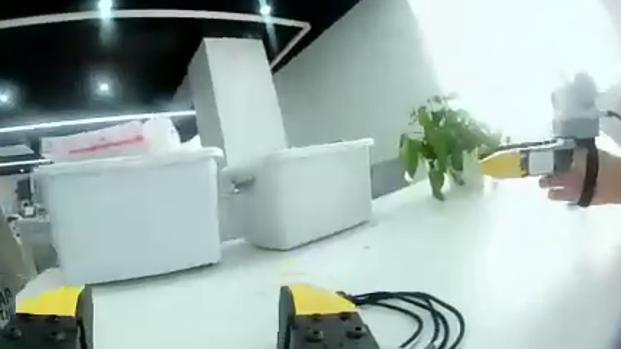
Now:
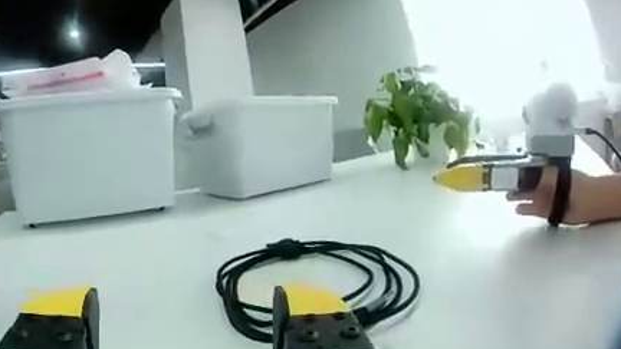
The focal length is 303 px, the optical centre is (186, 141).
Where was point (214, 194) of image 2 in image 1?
[259, 246]
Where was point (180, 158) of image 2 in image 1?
[222, 212]
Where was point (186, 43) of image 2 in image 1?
[215, 91]
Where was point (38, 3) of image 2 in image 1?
[65, 57]
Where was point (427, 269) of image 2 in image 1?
[468, 303]
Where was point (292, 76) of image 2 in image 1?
[322, 114]
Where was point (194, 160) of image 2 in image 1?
[237, 211]
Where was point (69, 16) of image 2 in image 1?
[98, 70]
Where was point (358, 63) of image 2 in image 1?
[385, 94]
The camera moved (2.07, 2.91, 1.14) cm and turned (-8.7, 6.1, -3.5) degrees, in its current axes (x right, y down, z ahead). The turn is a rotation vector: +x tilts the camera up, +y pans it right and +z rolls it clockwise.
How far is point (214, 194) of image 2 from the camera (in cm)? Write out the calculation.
Same point in image 1: (259, 246)
Lens distortion: too large to triangulate
Depth by eye ≈ 80.3 cm
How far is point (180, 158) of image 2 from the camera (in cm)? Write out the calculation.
Same point in image 1: (222, 212)
Lens distortion: small
With the camera's turn undone = (222, 212) rotated by (8.7, -6.1, 3.5) degrees = (186, 165)
Parallax in y = 165 − 158 = 7 px, too small to triangulate
Depth by eye ≈ 93.7 cm
